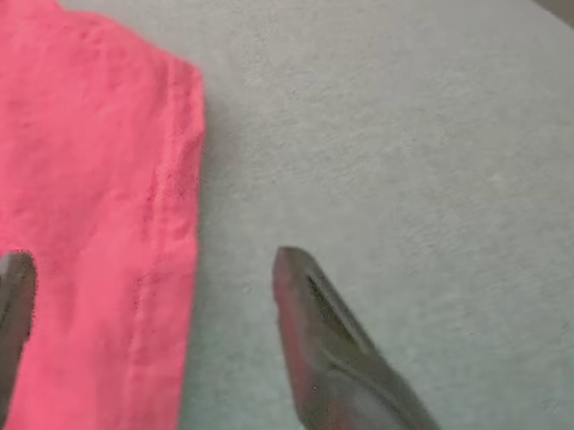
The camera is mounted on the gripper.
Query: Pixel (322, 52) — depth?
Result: 320 millimeters
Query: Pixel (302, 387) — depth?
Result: 93 millimeters
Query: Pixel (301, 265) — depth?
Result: 106 millimeters
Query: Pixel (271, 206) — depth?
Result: 243 millimeters
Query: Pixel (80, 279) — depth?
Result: 187 millimeters
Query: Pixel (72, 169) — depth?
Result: 213 millimeters
